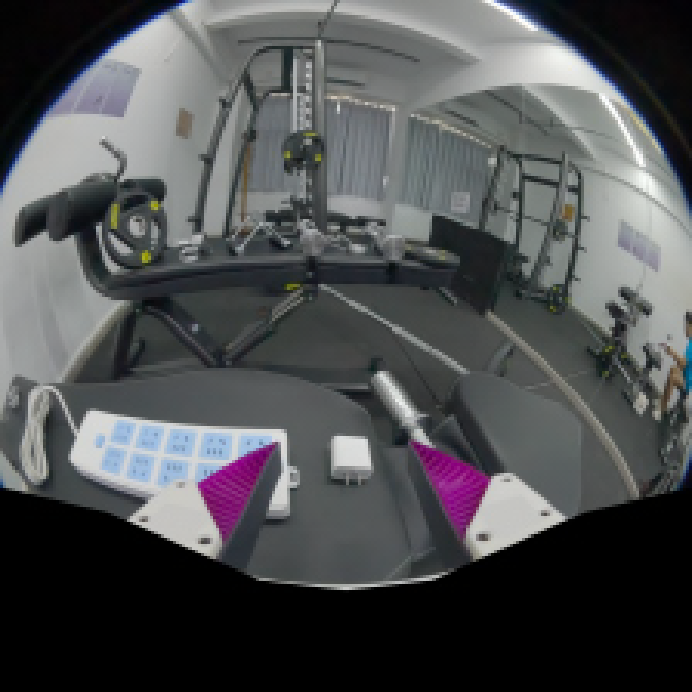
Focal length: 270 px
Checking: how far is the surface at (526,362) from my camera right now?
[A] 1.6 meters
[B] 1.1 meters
A
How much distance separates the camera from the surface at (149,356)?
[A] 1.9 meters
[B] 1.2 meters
B
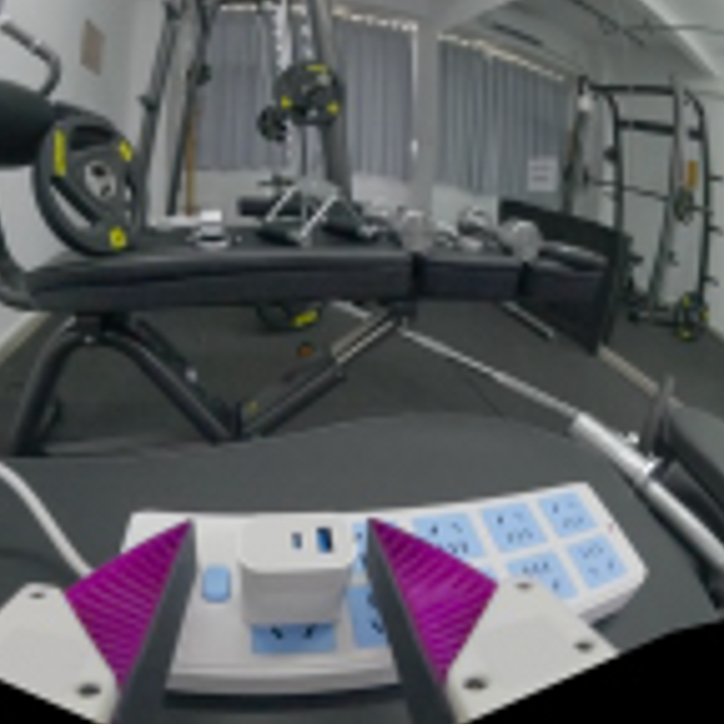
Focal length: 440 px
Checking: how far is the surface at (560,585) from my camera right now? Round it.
0.2 meters
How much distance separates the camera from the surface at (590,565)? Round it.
0.2 meters
